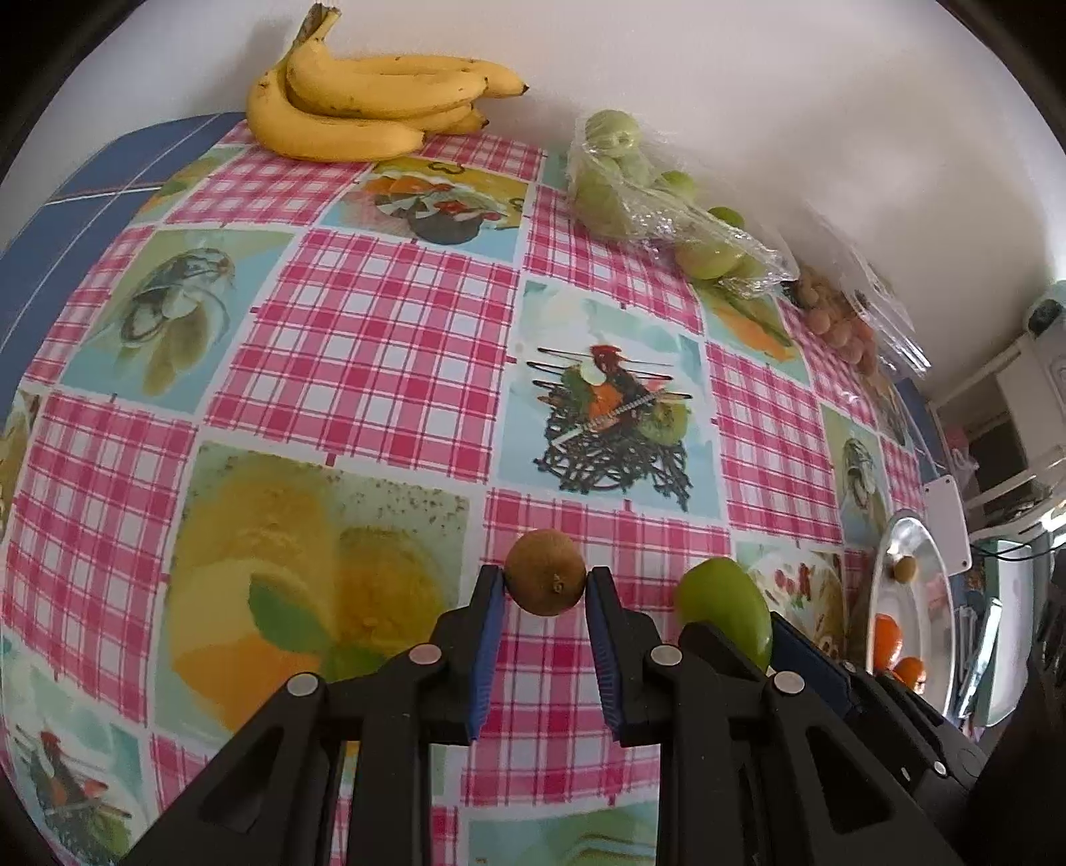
**What width must the gripper clear to close on the small brown kiwi at (x=545, y=566)? Use a full sentence.**
The span of the small brown kiwi at (x=545, y=566) from edge to edge is 2.3 centimeters.

**how far away is the small brown kiwi at (x=545, y=566) from the camera in this shot
Use a full sentence.**
Seen from the camera, the small brown kiwi at (x=545, y=566) lies at a depth of 11.4 centimeters.

